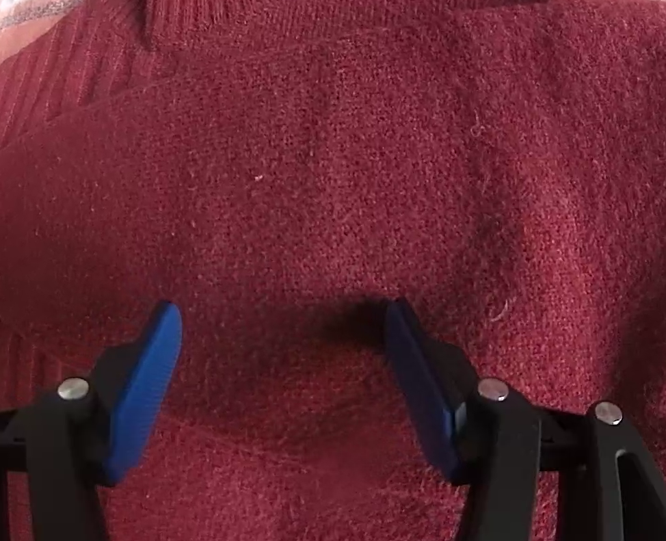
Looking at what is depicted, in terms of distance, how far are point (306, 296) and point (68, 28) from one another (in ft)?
0.73

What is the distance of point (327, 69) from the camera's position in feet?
0.43

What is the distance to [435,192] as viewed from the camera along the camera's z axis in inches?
4.75

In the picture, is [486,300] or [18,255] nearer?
[486,300]

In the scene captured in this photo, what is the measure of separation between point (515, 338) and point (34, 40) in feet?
1.15

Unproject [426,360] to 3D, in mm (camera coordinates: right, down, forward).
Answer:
(22, 21, 94)

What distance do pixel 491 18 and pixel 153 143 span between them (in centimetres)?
13.9

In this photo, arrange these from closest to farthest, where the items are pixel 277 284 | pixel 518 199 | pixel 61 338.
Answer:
pixel 518 199 → pixel 277 284 → pixel 61 338

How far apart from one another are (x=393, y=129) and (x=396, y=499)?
4.61 inches

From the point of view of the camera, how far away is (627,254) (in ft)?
0.34

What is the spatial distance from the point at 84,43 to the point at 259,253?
0.556ft

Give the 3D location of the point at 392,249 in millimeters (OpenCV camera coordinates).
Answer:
(18, -6, 126)

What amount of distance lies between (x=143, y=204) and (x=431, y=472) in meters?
0.14

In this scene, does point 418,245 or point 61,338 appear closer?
point 418,245

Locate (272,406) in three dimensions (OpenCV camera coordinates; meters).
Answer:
(-0.019, 0.045, 0.134)

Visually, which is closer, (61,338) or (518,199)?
(518,199)

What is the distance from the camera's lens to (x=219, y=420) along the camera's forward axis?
0.456 feet

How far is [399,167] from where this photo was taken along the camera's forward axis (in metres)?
0.12

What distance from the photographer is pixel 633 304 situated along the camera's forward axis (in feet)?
0.33

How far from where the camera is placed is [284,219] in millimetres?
137

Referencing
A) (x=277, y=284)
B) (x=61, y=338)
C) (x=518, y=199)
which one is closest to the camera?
(x=518, y=199)

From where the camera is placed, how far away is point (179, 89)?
0.504ft

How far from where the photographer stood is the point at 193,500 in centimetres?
14.1
